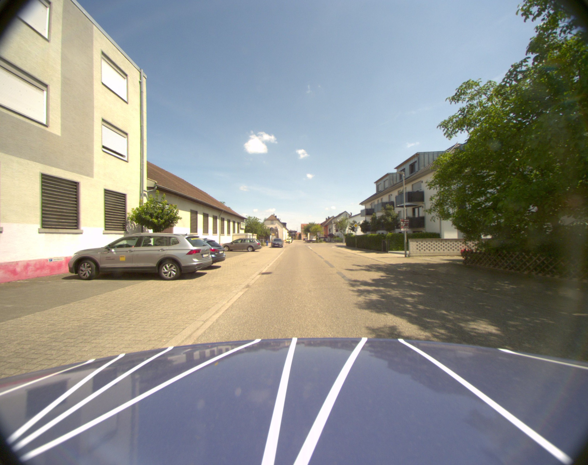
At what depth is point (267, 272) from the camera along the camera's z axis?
10205 mm

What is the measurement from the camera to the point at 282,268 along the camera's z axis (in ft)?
39.1

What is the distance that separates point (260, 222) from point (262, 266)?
33.2m

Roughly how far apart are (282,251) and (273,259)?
28.9 feet

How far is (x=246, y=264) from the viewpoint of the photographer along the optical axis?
513 inches

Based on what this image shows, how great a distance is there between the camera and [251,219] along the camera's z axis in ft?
148

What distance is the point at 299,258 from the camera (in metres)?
16.3

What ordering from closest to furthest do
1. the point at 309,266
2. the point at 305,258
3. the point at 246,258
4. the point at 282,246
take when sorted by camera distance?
the point at 309,266 → the point at 246,258 → the point at 305,258 → the point at 282,246

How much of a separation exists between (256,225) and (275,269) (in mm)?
34734

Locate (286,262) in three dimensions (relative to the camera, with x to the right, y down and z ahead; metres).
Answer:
(-0.58, 1.86, 13.84)

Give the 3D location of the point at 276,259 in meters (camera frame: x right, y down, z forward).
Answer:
(-1.46, 1.92, 16.26)

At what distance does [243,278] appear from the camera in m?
8.82

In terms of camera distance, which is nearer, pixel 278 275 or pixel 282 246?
pixel 278 275

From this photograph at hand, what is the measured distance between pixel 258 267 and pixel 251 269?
2.45 feet

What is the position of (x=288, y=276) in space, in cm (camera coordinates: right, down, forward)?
(-29, 180, 893)

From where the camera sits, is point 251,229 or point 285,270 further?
point 251,229

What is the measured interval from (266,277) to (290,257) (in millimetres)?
8382

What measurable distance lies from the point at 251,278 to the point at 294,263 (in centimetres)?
496

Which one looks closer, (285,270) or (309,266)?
(285,270)

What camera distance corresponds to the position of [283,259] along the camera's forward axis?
1562 centimetres

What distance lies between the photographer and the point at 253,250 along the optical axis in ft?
76.3

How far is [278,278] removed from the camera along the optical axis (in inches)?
339

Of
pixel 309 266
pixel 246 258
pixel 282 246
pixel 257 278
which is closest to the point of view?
pixel 257 278
